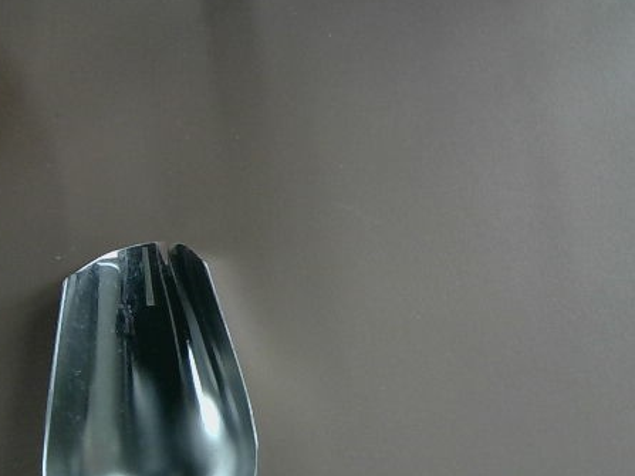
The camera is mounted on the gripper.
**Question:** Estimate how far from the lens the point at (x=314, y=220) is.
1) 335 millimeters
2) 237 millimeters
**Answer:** 1

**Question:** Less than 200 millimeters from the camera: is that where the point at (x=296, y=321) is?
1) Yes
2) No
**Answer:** 2

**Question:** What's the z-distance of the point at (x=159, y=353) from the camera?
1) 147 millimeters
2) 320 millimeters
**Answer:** 2

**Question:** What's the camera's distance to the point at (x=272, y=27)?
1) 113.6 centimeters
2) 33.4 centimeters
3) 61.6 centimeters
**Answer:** 2

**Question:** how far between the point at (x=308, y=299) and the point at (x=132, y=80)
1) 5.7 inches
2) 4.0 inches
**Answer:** 1

